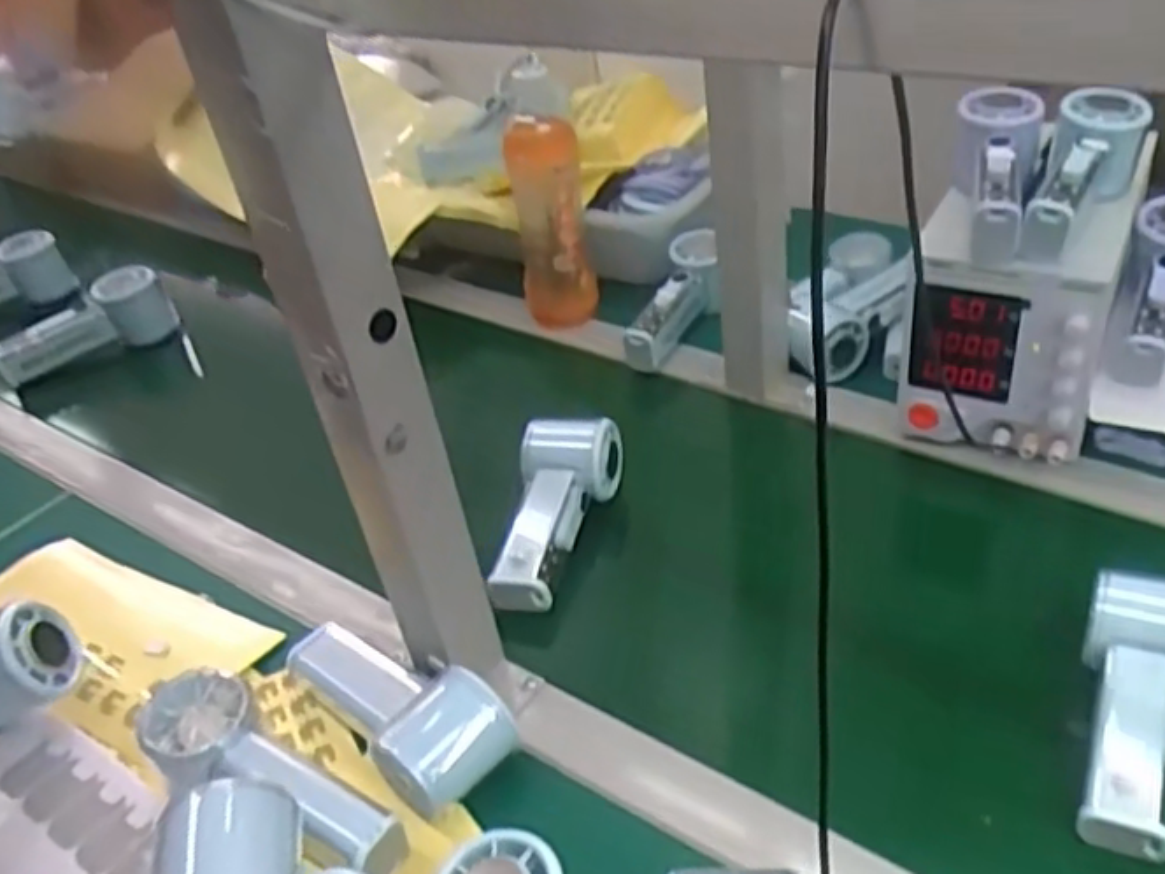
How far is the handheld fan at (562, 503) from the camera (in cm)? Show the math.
Edge pixels: (581, 419), (534, 612)
True size ≈ 13.3 cm
Size in the image = √((581 - 534)² + (612 - 419)²) = 199 px
Focal length ≈ 990 px
Distance from the camera = focal length × true size / size in the image = 990 × 13.3 / 199 = 66.2 cm
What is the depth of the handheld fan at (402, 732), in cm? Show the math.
Edge pixels: (324, 623), (470, 790)
True size ≈ 12.1 cm
Size in the image = √((470 - 324)² + (790 - 623)²) = 222 px
Distance from the camera = focal length × true size / size in the image = 990 × 12.1 / 222 = 54.0 cm
